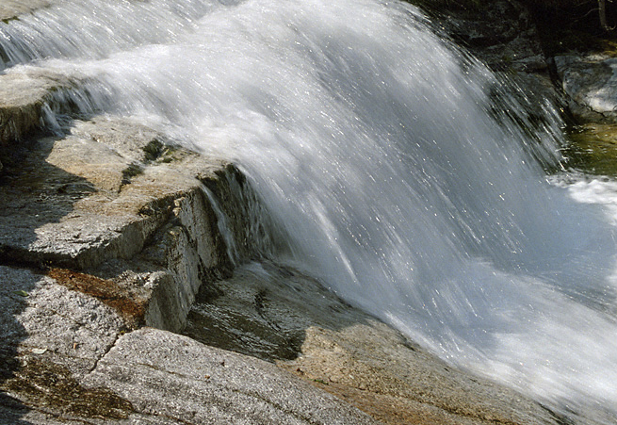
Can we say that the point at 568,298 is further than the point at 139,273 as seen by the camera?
Yes

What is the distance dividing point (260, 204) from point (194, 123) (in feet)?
2.82

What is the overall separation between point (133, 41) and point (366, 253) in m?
2.63

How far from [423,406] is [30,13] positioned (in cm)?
422

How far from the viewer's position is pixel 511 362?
171 inches

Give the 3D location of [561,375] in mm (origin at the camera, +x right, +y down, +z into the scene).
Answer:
(1422, 913, 4343)

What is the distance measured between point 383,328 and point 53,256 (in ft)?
6.06

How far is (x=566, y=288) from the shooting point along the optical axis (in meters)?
5.77

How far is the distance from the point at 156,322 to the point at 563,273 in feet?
13.4

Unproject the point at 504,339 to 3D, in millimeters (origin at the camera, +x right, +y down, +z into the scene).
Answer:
(1181, 766, 4659)

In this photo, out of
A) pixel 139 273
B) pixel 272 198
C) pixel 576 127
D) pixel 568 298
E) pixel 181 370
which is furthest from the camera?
pixel 576 127

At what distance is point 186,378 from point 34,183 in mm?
1548

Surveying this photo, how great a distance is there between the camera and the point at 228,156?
4523mm

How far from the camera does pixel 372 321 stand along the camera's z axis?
4071 millimetres

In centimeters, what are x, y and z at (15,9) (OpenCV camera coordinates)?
(-214, -148, 556)

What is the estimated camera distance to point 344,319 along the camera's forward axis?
3.90 meters

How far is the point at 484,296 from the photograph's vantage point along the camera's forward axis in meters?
5.29

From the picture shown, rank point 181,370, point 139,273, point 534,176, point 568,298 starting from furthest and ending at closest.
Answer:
point 534,176 → point 568,298 → point 139,273 → point 181,370

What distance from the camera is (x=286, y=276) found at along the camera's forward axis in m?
4.26

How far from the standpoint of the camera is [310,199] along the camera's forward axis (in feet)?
16.1

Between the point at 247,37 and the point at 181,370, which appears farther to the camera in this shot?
the point at 247,37

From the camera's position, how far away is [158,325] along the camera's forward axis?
2934mm

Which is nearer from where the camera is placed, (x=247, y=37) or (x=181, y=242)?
(x=181, y=242)
